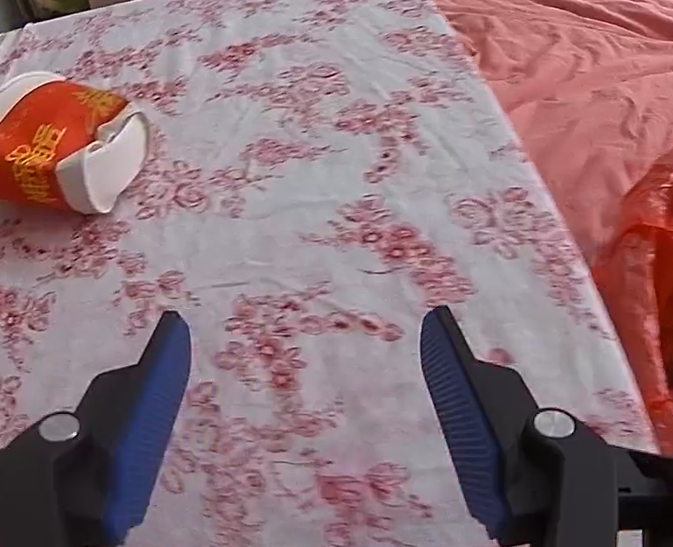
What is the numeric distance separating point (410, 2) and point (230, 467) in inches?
12.58

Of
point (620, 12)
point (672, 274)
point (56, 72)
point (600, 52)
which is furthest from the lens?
point (620, 12)

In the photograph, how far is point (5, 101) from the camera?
0.728 ft

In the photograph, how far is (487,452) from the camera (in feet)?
0.269

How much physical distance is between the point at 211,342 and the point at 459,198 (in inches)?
4.55

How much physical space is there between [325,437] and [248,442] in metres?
0.024

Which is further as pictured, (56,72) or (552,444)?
(56,72)

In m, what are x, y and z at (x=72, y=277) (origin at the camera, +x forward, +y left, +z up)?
(0.206, 0.110, -0.004)

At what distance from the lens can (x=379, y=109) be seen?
261 mm

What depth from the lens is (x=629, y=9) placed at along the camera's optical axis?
852 millimetres

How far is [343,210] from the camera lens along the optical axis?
0.220 meters

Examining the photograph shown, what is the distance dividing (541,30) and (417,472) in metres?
0.864

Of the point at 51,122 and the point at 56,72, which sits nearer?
the point at 51,122

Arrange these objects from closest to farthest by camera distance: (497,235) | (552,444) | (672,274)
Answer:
(552,444), (497,235), (672,274)

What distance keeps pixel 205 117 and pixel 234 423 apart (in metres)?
0.168

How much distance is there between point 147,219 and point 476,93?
6.97 inches

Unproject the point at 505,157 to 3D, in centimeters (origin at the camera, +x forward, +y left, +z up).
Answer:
(23.3, -7.8, 5.1)

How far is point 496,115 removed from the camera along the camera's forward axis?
253mm

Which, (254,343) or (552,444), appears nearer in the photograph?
(552,444)

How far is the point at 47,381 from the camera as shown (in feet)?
0.579

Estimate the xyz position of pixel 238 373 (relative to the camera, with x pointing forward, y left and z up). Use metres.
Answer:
(0.177, 0.032, -0.034)

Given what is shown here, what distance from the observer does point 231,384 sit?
0.175 m

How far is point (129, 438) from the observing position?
81 millimetres
